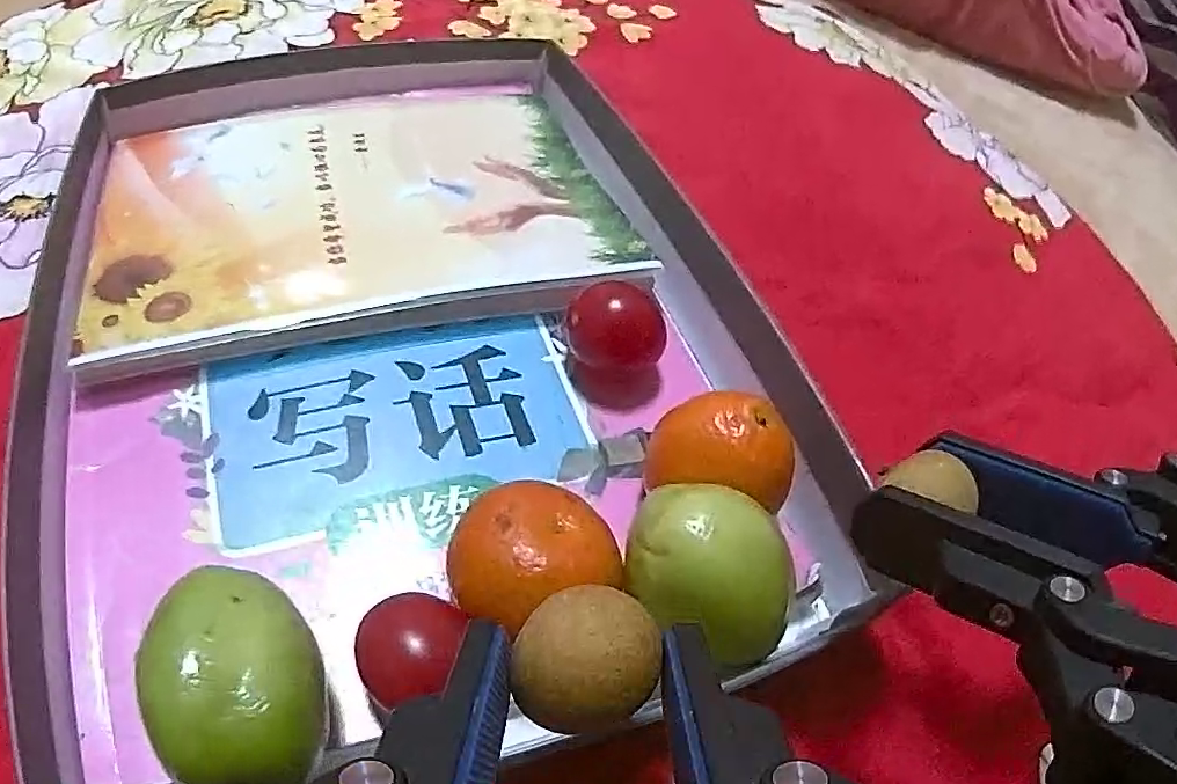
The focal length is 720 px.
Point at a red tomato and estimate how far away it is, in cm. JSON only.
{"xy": [409, 636], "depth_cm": 15.0}
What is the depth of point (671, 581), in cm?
15.6
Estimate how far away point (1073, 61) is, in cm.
56.1
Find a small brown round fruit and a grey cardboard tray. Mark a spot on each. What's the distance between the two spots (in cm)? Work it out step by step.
Small brown round fruit: at (590, 651), depth ≈ 11.2 cm
Grey cardboard tray: at (706, 295), depth ≈ 24.8 cm
Offset across the image ≈ 9.8 cm
Depth offset = 24.8 - 11.2 = 13.6 cm
Straight-line distance = √(offset across the image² + depth offset²) = √(9.8² + 13.6²) = 16.8 cm
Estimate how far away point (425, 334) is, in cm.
22.7
